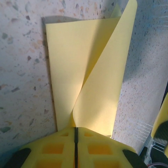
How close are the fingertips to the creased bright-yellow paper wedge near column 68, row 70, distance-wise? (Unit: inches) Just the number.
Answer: 1.8
